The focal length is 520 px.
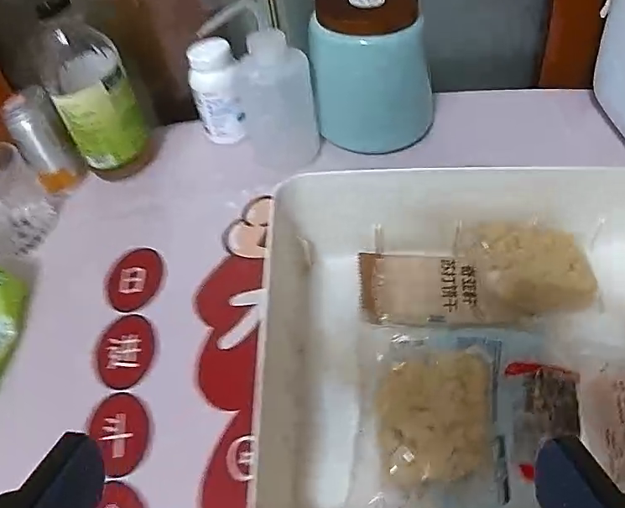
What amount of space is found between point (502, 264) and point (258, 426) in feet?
0.648

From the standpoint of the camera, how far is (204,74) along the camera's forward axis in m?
0.448

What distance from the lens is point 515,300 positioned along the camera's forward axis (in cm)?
32.8

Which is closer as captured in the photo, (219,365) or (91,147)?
(219,365)

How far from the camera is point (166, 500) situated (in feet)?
1.009

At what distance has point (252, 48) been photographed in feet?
1.295

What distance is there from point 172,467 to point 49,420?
0.114m

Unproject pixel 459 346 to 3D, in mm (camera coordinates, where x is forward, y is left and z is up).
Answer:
(307, -91, -56)

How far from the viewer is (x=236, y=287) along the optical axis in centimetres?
40.5

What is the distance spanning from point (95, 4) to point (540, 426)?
53.0 centimetres

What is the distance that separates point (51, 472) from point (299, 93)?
1.272 feet

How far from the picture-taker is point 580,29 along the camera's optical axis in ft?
1.574

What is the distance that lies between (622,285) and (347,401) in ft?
0.784

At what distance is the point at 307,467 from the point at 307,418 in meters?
0.033

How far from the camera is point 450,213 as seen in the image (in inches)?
14.38

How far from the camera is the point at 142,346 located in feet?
1.252

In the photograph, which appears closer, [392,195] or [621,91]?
[392,195]

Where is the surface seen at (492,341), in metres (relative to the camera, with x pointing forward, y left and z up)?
(0.306, -0.112, -0.053)

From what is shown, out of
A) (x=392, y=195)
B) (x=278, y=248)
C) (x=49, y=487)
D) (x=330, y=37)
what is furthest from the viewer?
(x=330, y=37)

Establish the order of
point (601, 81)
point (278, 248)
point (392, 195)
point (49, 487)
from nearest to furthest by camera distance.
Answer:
point (49, 487), point (278, 248), point (392, 195), point (601, 81)

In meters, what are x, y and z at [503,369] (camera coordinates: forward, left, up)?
(0.288, -0.114, -0.067)

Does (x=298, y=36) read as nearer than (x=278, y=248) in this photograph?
No

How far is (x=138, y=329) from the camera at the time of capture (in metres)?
0.391
